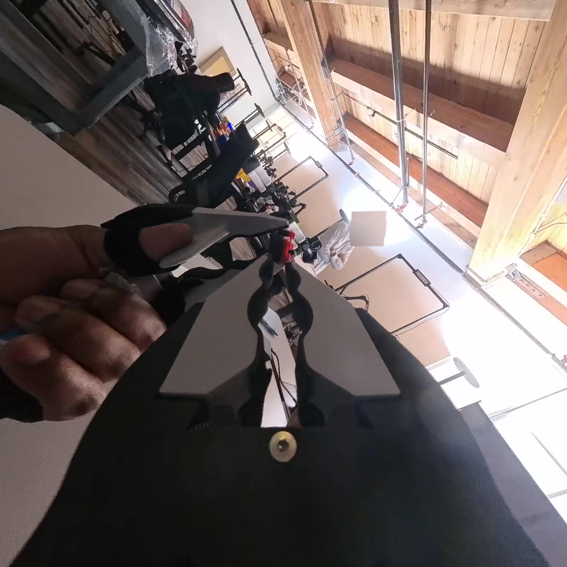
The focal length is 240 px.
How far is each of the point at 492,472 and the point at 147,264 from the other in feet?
12.997

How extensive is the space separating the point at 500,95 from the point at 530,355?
2.986 metres

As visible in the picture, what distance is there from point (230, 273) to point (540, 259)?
4.115 meters

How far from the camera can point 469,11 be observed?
197.7cm

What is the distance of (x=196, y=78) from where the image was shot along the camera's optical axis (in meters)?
2.714

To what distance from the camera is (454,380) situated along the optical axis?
3.129m

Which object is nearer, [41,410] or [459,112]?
[41,410]

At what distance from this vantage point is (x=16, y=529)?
0.482 ft

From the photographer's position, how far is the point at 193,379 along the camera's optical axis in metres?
0.067

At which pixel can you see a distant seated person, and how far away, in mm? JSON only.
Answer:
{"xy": [336, 245], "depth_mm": 2612}

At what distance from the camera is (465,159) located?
130.59 inches

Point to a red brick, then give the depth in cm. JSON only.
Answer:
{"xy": [286, 248], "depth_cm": 15.3}

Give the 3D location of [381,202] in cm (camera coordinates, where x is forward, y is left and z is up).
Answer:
(489.2, -200.7, 167.3)

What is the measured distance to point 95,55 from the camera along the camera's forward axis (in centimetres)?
272.2

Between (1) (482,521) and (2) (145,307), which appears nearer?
(1) (482,521)

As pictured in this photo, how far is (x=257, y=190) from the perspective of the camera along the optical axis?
5.997 ft

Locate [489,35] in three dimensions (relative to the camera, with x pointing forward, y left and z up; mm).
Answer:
(2242, -1941, 2333)

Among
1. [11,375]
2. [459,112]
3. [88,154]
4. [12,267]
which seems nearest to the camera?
[11,375]

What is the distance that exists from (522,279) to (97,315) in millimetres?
4513

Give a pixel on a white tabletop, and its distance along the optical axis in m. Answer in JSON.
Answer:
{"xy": [46, 184], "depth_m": 0.297}
